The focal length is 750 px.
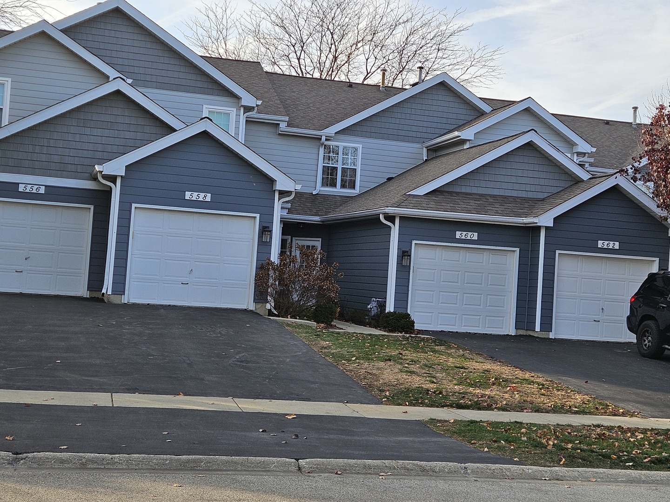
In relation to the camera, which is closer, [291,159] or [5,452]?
[5,452]

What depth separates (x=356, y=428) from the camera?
8.87m

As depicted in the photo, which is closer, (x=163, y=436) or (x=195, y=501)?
(x=195, y=501)

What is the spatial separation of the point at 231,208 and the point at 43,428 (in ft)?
37.1

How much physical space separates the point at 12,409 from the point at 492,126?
1999cm

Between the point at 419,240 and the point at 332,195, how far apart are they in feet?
20.4

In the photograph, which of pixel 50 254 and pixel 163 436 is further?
pixel 50 254

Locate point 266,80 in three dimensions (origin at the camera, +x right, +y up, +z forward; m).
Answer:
(-2.44, 6.08, 26.56)

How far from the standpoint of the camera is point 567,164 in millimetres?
20984

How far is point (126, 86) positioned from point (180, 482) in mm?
14964

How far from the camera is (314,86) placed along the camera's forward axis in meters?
28.2

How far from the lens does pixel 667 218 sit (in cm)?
1938

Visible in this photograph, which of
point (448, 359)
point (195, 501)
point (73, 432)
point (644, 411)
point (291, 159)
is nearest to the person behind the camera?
point (195, 501)

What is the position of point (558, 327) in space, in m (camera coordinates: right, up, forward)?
(5.85, -2.01, 19.59)

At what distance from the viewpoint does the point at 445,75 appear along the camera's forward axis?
84.6 feet

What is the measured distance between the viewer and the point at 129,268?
701 inches

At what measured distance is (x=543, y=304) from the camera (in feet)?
63.6

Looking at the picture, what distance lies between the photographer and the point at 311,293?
726 inches

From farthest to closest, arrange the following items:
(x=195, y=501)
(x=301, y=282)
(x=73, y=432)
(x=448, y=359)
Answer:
(x=301, y=282) > (x=448, y=359) > (x=73, y=432) > (x=195, y=501)

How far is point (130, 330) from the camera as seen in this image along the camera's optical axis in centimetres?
1419

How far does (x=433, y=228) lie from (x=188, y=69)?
926 centimetres

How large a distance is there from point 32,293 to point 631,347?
15.4 metres

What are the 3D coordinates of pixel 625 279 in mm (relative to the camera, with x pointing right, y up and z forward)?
(7788, -767, 20016)
